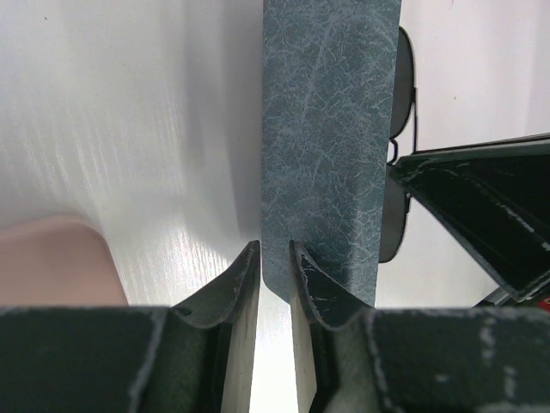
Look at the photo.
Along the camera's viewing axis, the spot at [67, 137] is 14 centimetres out.
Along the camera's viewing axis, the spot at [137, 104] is 15 centimetres out.
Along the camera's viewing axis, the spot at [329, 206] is 14 centimetres out.
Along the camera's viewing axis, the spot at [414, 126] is 27 centimetres out.
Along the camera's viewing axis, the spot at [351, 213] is 13 centimetres out.
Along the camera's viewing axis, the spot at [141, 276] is 17 centimetres out.
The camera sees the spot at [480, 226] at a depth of 15 centimetres.
